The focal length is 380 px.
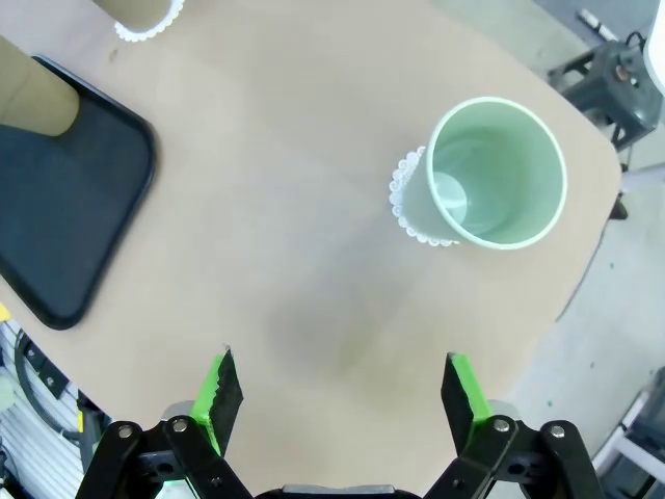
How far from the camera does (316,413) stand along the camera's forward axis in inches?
14.17

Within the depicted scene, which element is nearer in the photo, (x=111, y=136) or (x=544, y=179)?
(x=544, y=179)

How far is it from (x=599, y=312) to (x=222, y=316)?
143.5 cm

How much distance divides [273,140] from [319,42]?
119 mm

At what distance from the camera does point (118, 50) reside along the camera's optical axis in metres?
0.355

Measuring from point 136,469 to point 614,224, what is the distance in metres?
1.624

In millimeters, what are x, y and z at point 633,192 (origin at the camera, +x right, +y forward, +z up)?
(1231, 1196, 271)

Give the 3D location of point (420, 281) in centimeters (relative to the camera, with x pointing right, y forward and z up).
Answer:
(8.2, 35.4, -2.1)

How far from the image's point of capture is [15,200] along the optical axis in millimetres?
360

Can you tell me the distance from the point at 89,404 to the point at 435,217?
568 mm

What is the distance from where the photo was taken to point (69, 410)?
0.518 m

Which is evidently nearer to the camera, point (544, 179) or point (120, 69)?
point (544, 179)

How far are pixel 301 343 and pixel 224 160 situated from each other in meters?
0.194

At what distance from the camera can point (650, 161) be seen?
3.891ft

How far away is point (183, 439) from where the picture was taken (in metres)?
0.089

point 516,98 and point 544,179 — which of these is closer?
point 544,179

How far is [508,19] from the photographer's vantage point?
1.209m

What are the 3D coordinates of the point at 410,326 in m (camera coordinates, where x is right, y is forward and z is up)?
(0.074, 0.355, -0.065)

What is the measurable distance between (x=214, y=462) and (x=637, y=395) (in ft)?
6.157

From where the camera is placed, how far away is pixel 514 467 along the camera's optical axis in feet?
0.280

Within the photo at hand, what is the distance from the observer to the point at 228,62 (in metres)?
0.352
